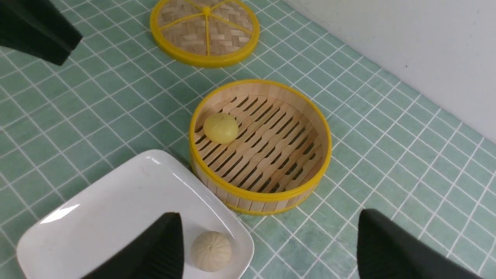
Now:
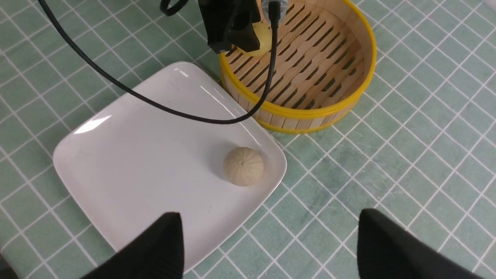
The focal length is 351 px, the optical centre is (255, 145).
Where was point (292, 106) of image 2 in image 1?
[258, 190]
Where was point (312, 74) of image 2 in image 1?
[276, 159]
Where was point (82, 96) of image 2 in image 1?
[53, 184]
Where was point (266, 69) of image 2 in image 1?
[234, 155]
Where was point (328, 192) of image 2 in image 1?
[296, 275]
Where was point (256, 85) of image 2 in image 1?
[224, 169]
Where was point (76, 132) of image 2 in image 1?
[43, 221]
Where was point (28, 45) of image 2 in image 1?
[2, 135]
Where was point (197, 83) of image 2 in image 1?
[168, 169]
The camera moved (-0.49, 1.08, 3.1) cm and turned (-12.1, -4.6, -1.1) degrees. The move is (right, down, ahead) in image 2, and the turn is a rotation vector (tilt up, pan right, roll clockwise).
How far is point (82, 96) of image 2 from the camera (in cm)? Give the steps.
In image 1: (53, 184)
Lens distortion: small
Without the rotation = (53, 184) rotated by (12.1, 4.6, 1.1) degrees = (89, 106)
Parallax in y = 106 - 96 = 10 px
Pixels from centre = 106 - 145 = -39 px
Depth = (focal length × move down - pixels from centre × move ahead) / parallax = (351 × 1.08 - (-39) × 3.1) / 10 = (379.08 - (-120.9)) / 10 = 499.98 / 10 = 50.0 cm
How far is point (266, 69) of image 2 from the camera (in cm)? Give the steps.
In image 1: (234, 155)
Lens distortion: small
Without the rotation = (234, 155) rotated by (12.1, 4.6, 1.1) degrees = (263, 80)
Parallax in y = 80 - 69 = 11 px
Pixels from centre = 80 - 145 = -65 px
Depth = (focal length × move down - pixels from centre × move ahead) / parallax = (351 × 1.08 - (-65) × 3.1) / 11 = (379.08 - (-201.5)) / 11 = 580.58 / 11 = 52.8 cm
